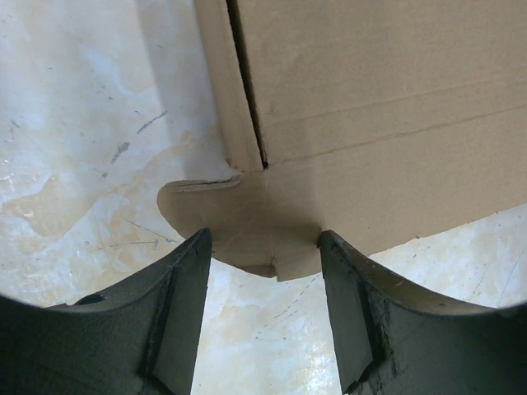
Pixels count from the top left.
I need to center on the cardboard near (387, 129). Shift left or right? right
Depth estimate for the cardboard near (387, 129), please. 0.151 meters
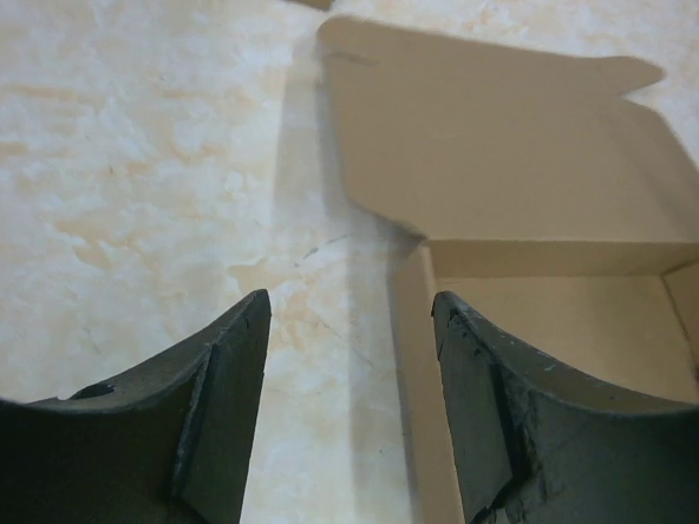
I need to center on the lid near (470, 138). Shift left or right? right
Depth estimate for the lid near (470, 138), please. 0.355 meters
